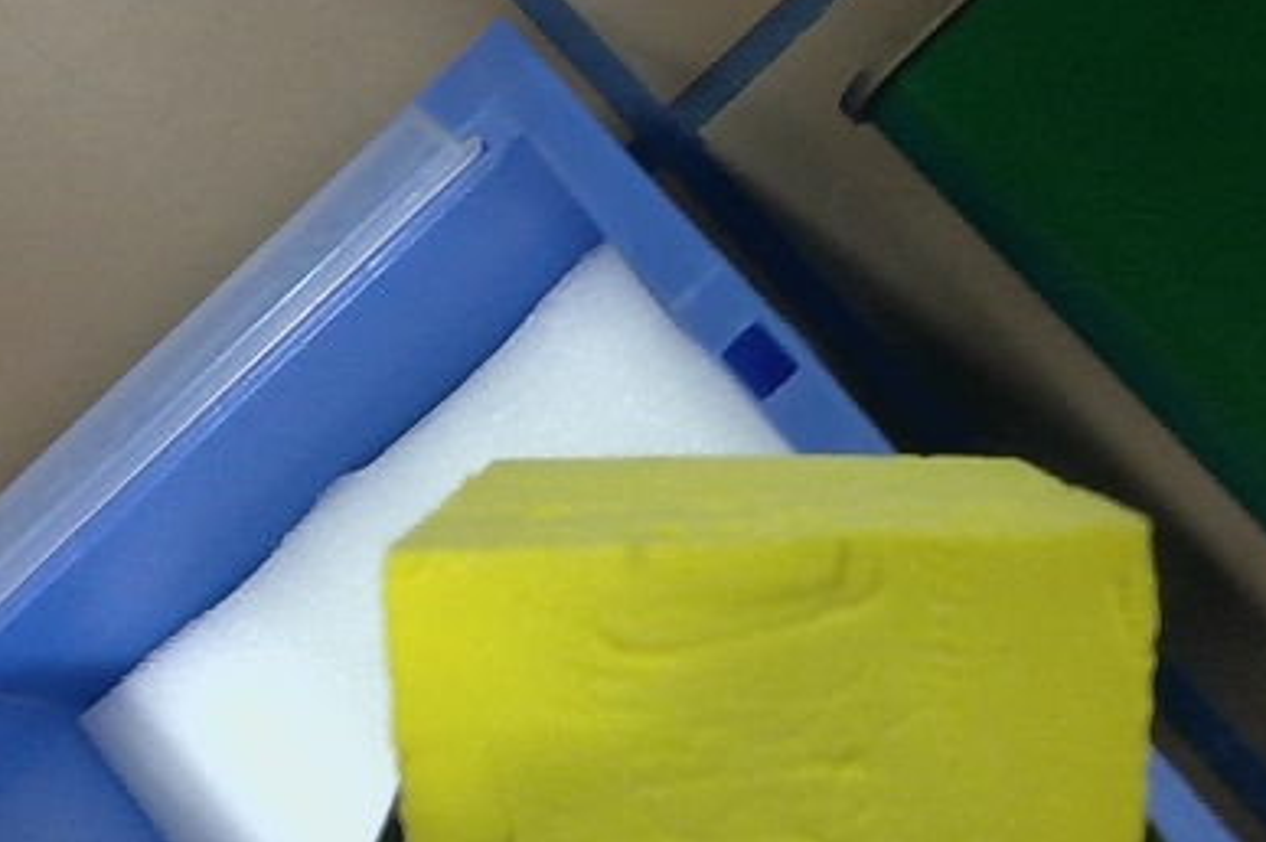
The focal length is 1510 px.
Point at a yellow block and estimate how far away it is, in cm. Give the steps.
Pixel: (771, 739)
Edge pixels: (402, 768), (1143, 768)
Span in the image = 1143 - 402 = 741 px
Actual span ≈ 6.0 cm
Distance = focal length * actual span / span in the image = 1510 * 6.0 / 741 = 12.2 cm
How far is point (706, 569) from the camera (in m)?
0.118
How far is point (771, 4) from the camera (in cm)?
38.1
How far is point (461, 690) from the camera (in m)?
0.119
